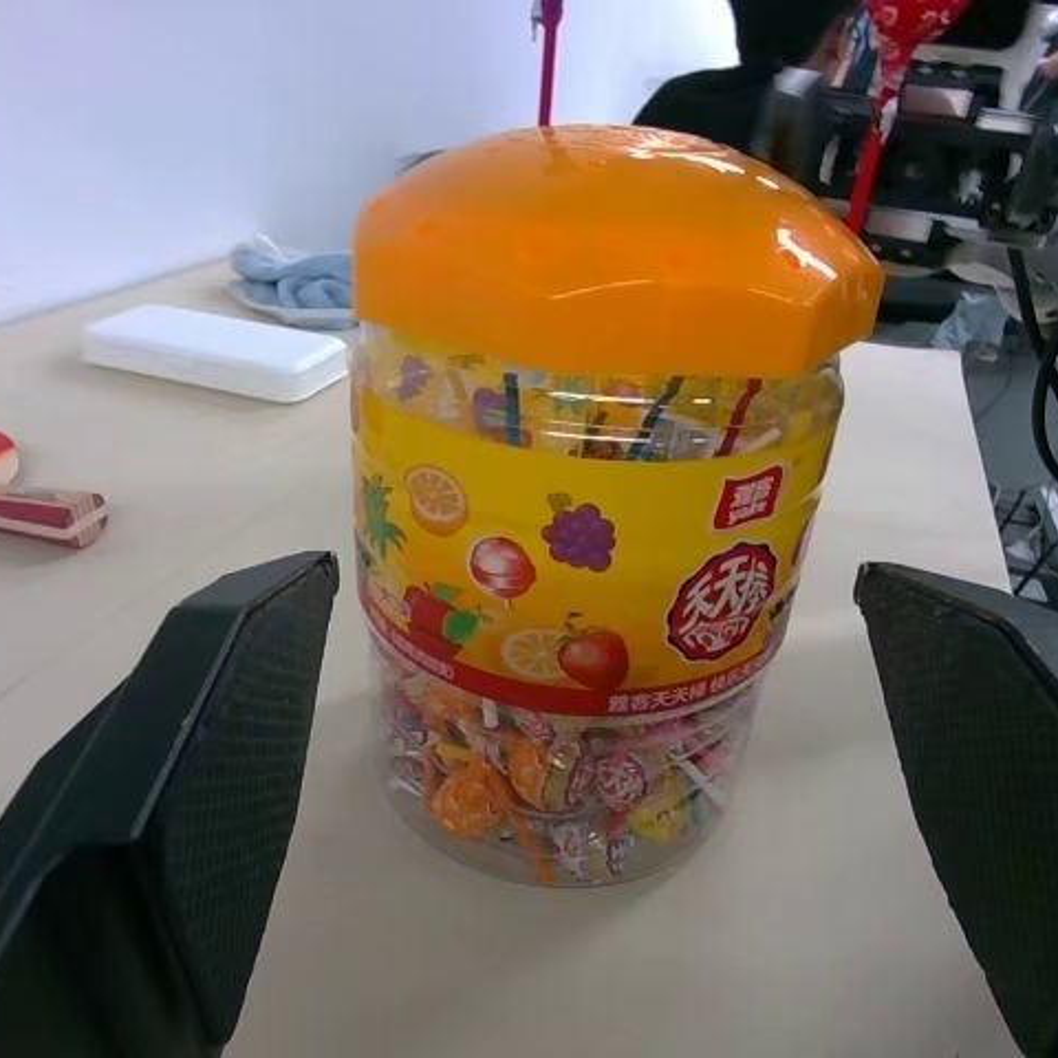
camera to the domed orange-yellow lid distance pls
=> I'd say 6.6 inches.
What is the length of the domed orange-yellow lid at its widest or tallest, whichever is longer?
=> My estimate is 4.4 inches.
